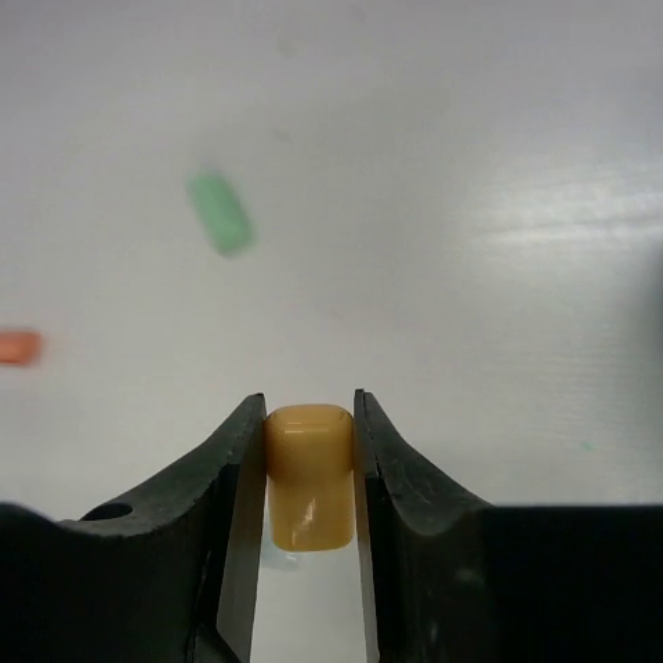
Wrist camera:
0.049 m of clearance, enough for the pale-green marker? Write 1 for yes and 0 for no.
1

Report the longest visible dimension of the pale-green marker.
I'd put the pale-green marker at 0.051 m.

Range to the pale-green marker?
Maybe 0.311 m.

